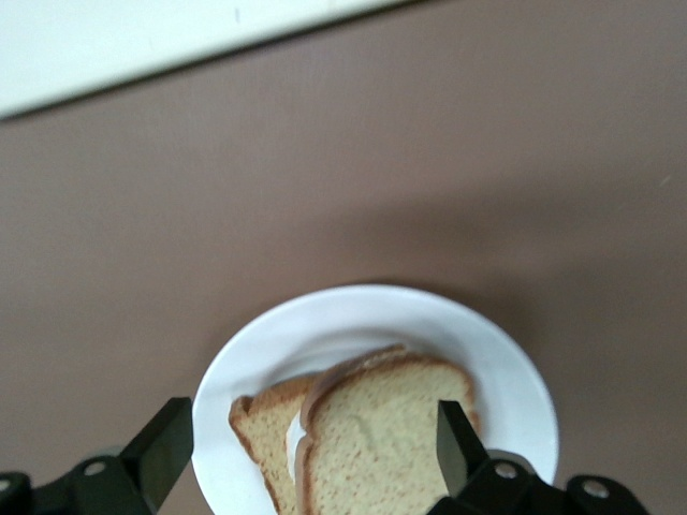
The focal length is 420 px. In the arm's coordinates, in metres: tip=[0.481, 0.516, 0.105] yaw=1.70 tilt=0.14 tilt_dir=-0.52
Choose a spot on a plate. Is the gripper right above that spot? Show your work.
Plate: pixel (378, 322)
Where the gripper would land: (338, 326)
Offset right in the image ≈ 0.024 m
Offset up in the image ≈ 0.005 m
Image right, in the arm's axes = (cos(yaw), sin(yaw)) = (cos(1.70), sin(1.70)) = (-0.129, 0.992)
Image up, in the arm's axes = (-sin(yaw), cos(yaw)) = (-0.992, -0.129)
Move = offset right * image right + offset up * image up = 0.024 * (-0.129, 0.992) + 0.005 * (-0.992, -0.129) = (-0.008, 0.023) m
Target = tip + move = (0.481, 0.516) + (-0.008, 0.023) = (0.473, 0.539) m
Distance to move = sqrt((-0.008)^2 + 0.023^2) = 0.024 m
Lined up (within 0.02 m)? 0.024 >= 0.02, so no
